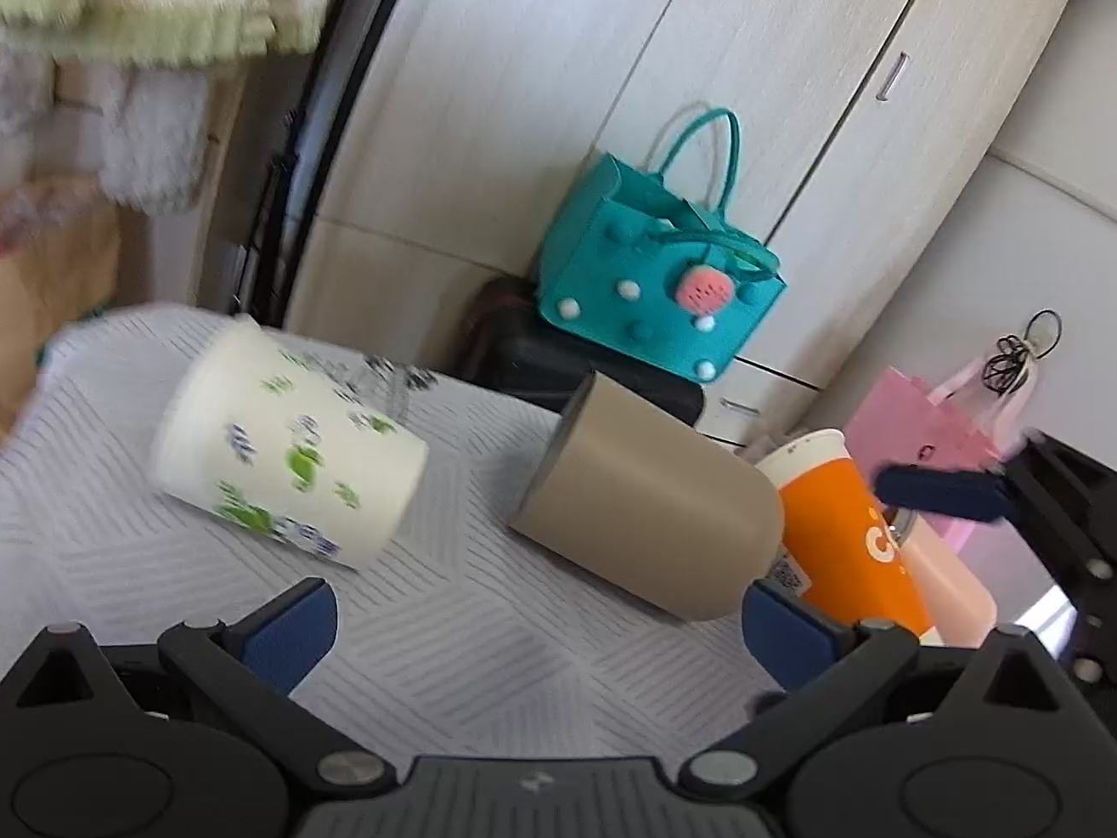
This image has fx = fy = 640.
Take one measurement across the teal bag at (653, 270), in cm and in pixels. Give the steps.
Physical size ≈ 31.5 cm
Endpoints: (622, 162), (685, 379)
Apparent size = √((685 - 622)² + (379 - 162)²) = 226 px
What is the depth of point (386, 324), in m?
0.968
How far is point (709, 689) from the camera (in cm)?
25.8
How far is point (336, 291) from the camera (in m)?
0.914
